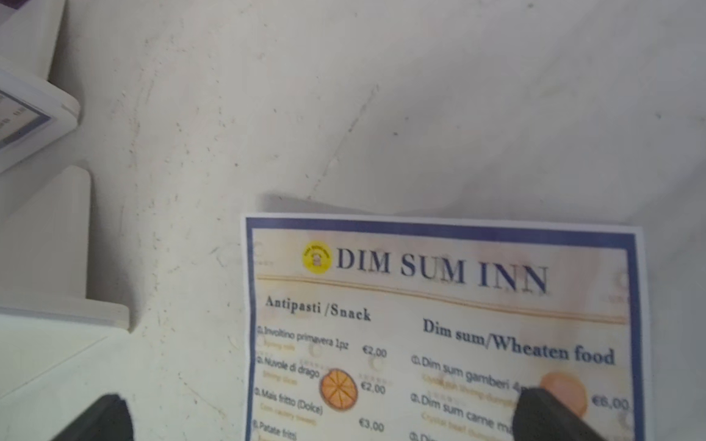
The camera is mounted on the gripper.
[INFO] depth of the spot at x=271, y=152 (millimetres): 189
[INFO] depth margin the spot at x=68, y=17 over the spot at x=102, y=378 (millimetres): 34
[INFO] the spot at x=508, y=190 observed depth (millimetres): 150
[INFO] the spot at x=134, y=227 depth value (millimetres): 221
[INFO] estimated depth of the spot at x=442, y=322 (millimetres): 157
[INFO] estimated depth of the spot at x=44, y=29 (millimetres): 237
